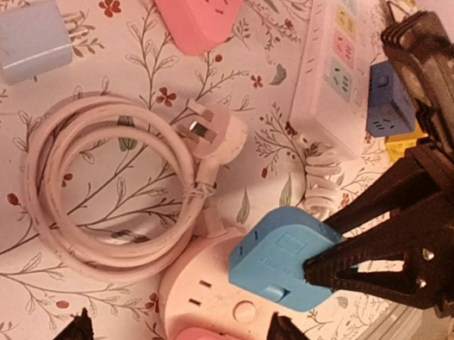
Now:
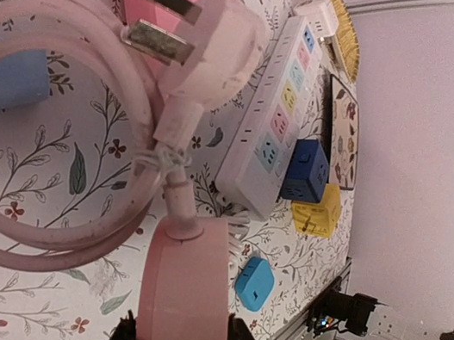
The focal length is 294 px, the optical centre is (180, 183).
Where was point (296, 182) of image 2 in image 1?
[382, 109]
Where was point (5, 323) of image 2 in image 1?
[67, 304]
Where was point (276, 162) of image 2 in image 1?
[353, 90]
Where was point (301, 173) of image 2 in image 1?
[384, 96]
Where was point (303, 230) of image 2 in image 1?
hidden
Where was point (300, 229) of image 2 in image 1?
hidden
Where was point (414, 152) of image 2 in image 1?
out of view
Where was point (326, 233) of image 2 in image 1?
hidden
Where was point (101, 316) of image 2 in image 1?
hidden
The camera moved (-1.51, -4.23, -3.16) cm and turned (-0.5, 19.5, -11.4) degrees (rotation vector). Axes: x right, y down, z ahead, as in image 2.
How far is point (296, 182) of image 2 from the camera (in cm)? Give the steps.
In image 1: (382, 109)
Lens distortion: too large to triangulate
Estimated depth ≈ 32.8 cm
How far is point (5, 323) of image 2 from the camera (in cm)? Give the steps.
In image 1: (67, 304)
Lens distortion: too large to triangulate
Estimated depth ≈ 16.2 cm
